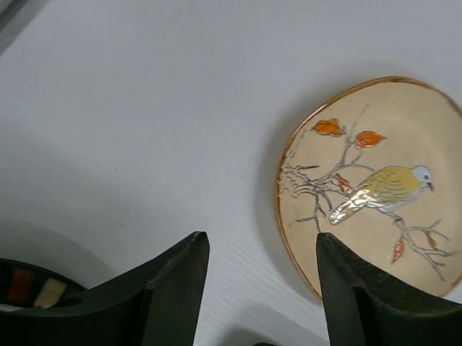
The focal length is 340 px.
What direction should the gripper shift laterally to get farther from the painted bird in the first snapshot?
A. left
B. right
A. left
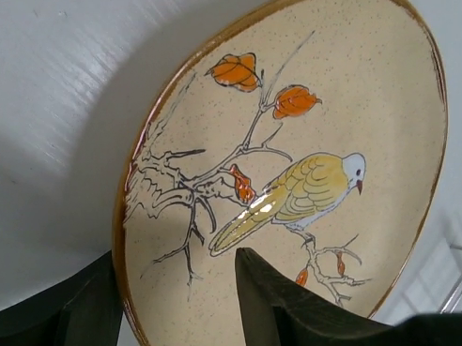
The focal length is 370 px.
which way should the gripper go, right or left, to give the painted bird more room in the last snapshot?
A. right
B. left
B. left
